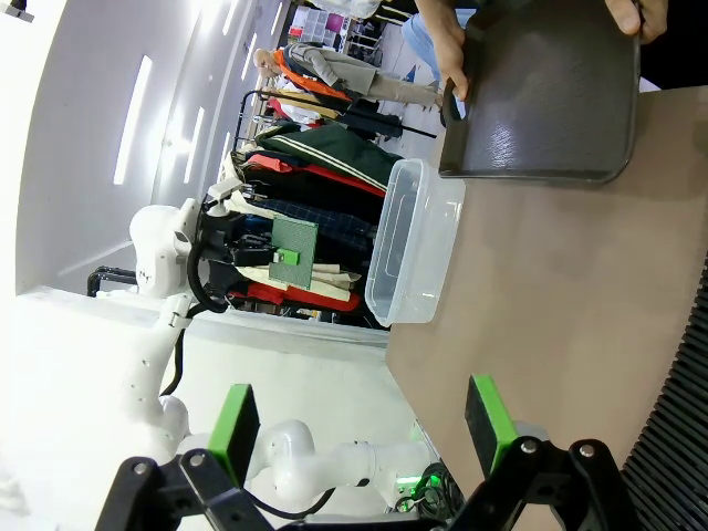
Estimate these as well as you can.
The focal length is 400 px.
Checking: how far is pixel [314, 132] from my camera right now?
1824mm.

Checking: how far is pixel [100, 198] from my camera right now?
2584mm.

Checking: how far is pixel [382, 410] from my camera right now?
2079mm.

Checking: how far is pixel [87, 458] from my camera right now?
1875mm.

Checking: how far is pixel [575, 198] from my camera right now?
430mm.

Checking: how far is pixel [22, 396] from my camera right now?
1731mm.

